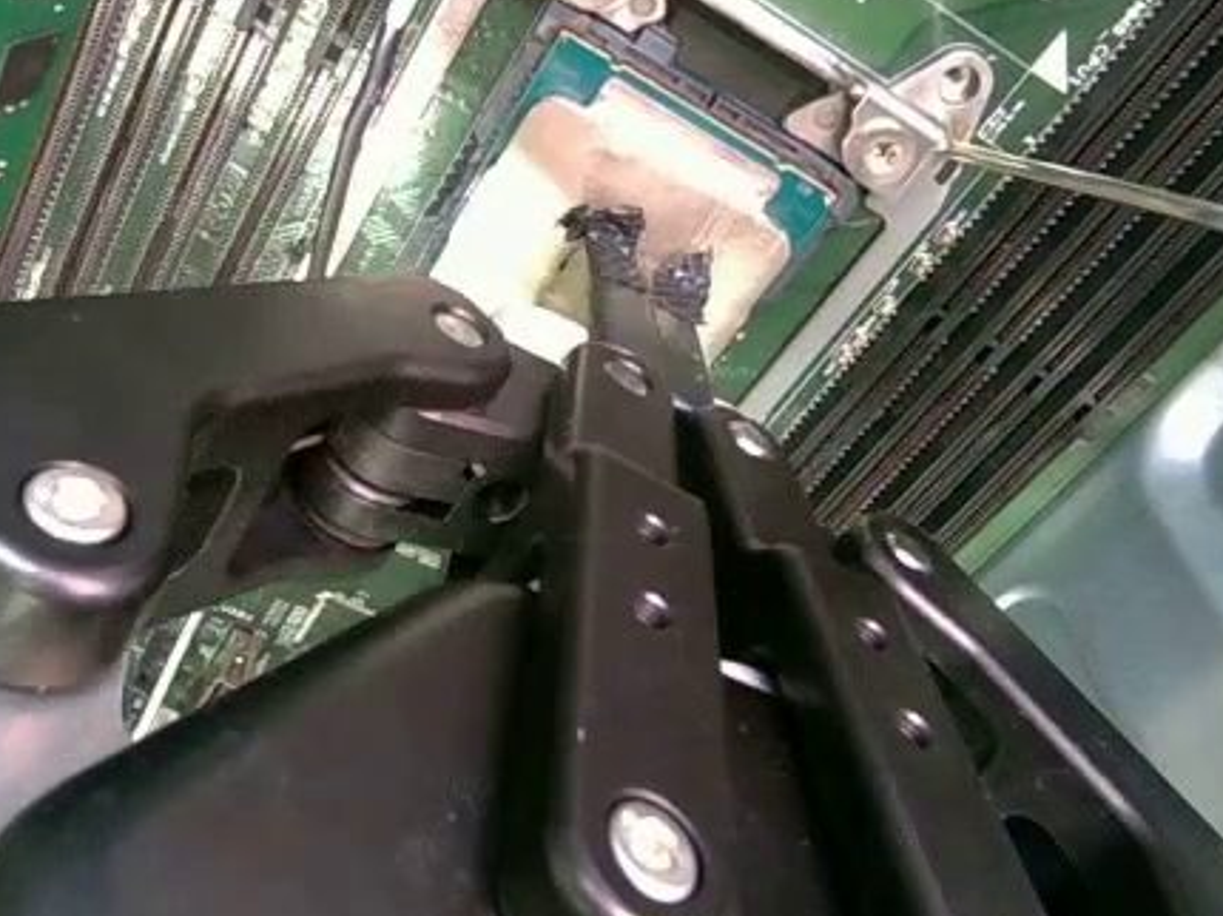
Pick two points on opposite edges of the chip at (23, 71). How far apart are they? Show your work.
Physical span ~ 1.0 cm
Edges: (8, 109), (38, 35)
Span in pixels = sqrt((38 - 8)**2 + (109 - 35)**2) = 80 px
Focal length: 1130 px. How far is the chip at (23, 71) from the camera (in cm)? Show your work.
Depth = focal length * physical span / span in pixels = 1130 * 1.0 / 80 = 14.1 cm
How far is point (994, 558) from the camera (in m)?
0.20
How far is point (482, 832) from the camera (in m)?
0.07
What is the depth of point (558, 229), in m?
0.16
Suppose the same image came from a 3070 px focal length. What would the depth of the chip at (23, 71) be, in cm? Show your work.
Depth = focal length * physical span / span in pixels = 3070 * 1.0 / 80 = 38.4 cm
